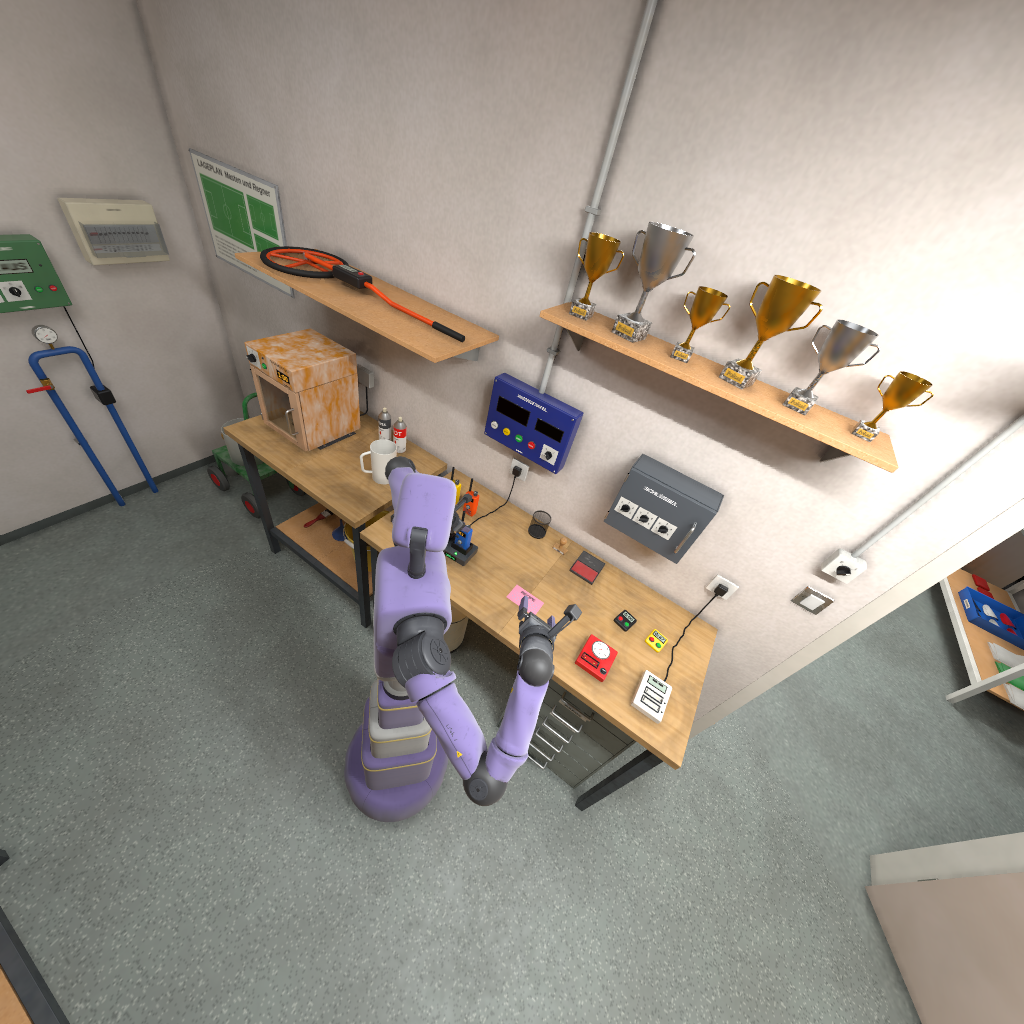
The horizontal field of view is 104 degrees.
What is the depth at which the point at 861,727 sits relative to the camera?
2.455 metres

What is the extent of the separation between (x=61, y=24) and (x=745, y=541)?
3.179 meters

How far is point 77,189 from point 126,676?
2174 millimetres

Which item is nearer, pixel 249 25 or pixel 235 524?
pixel 249 25

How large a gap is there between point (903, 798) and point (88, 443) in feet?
16.162

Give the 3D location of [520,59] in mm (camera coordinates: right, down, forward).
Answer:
(22, -1186, 1047)

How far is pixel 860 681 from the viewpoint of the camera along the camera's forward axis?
270.5 cm

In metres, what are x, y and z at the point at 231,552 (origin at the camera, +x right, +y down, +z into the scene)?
(-1.688, 0.244, 2.405)

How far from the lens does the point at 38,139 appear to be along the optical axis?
1.602 metres

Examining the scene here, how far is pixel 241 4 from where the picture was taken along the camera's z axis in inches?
54.63

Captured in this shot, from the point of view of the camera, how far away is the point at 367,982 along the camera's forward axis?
53.47 inches

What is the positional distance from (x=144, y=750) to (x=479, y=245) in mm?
2395

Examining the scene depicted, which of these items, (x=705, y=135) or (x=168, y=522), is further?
(x=168, y=522)

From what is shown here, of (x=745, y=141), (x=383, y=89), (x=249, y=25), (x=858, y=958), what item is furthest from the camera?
(x=858, y=958)

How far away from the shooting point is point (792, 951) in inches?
64.75

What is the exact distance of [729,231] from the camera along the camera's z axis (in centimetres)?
99.3

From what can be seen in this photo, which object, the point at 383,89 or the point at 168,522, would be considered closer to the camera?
the point at 383,89

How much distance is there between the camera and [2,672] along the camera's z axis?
175.5cm

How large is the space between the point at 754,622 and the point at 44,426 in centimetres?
346.4

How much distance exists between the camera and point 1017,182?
29.20 inches

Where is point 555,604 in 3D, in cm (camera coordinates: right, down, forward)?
(16.7, 35.4, 153.0)

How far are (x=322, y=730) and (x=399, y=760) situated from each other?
684 mm

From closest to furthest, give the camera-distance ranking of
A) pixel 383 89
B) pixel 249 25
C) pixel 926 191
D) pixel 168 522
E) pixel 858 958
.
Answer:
pixel 926 191, pixel 383 89, pixel 249 25, pixel 858 958, pixel 168 522
